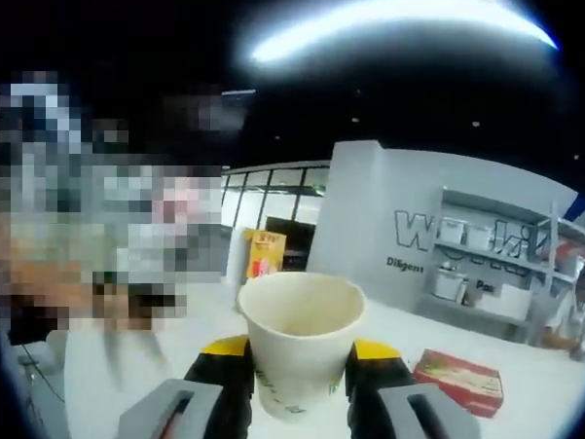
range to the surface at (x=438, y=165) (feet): 7
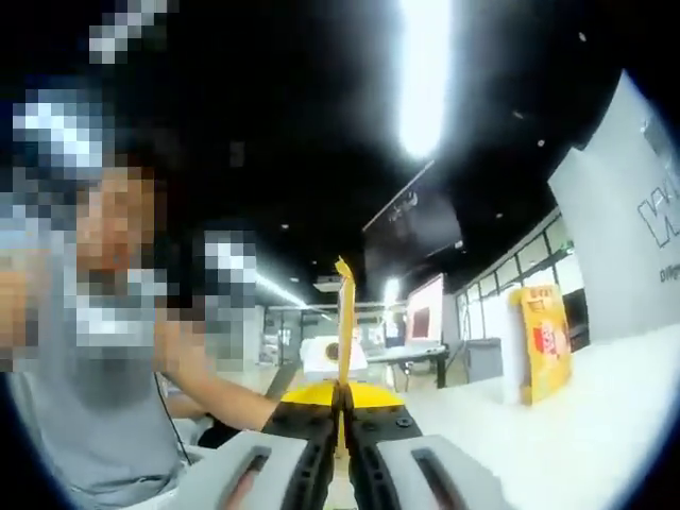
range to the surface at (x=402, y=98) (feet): 5
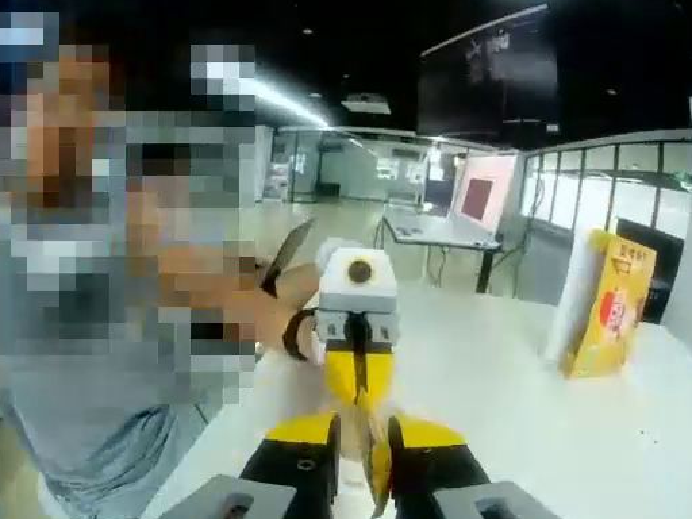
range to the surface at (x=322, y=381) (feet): 1
